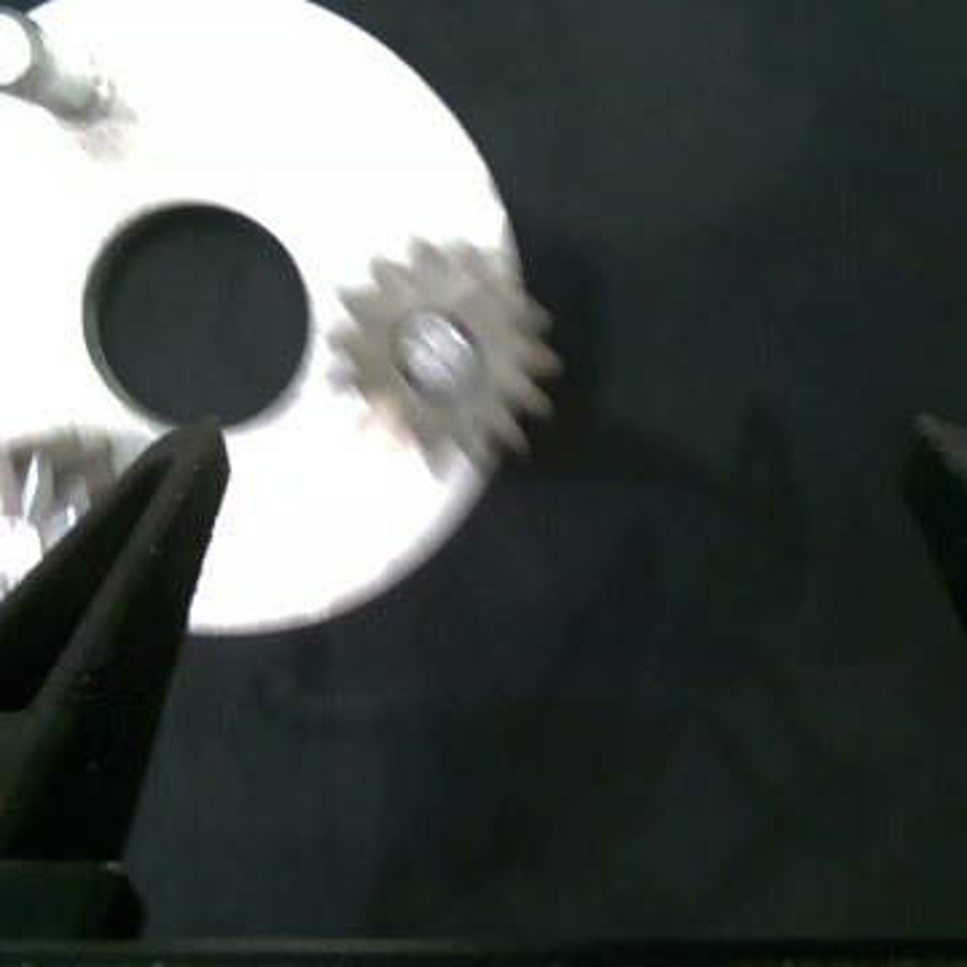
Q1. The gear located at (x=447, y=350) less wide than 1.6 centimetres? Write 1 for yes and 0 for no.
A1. 0

